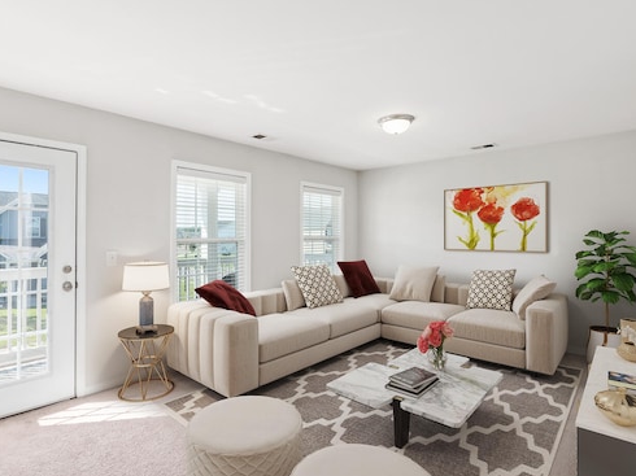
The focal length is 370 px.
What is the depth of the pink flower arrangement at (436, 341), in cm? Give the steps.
Edges: (436, 319), (436, 368)
Physical span ≈ 35.5 cm
Apparent span = 368 - 319 = 49 px
Distance from the camera = focal length · physical span / apparent span = 370 · 35.5 / 49 = 268.1 cm
